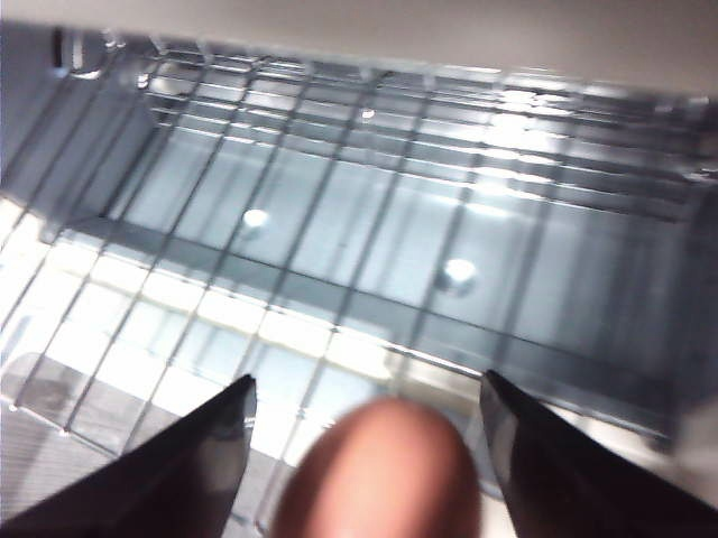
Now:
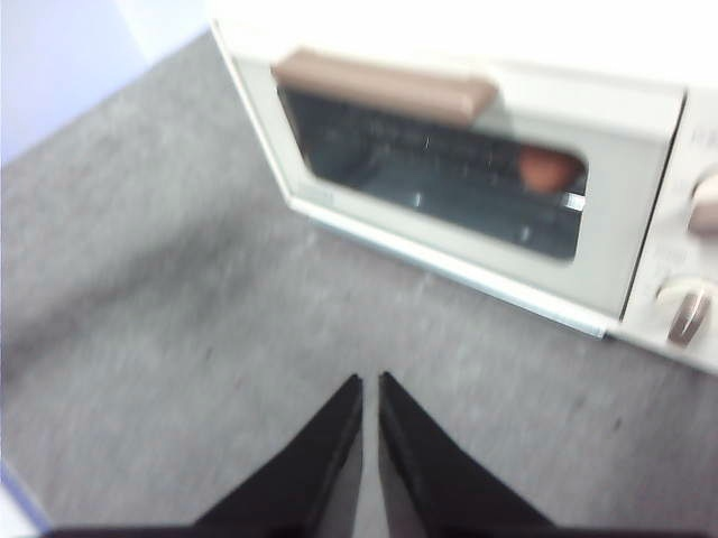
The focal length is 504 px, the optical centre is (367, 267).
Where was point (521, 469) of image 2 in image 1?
out of view
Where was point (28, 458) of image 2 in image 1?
out of view
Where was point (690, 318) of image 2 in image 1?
out of view
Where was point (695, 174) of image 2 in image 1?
out of view
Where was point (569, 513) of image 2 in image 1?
out of view
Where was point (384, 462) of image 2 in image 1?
on the gripper
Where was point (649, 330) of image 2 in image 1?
out of view
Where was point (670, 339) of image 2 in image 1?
out of view
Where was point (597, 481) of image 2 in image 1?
out of view
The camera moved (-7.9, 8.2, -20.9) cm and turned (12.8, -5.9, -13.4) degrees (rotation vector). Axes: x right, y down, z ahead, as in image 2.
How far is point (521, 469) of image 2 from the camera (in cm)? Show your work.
Match in image 1: out of view, so can't triangulate
Depth by eye ≈ 30.6 cm
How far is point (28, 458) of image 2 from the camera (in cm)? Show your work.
Match in image 1: out of view, so can't triangulate
Depth by eye ≈ 37.6 cm
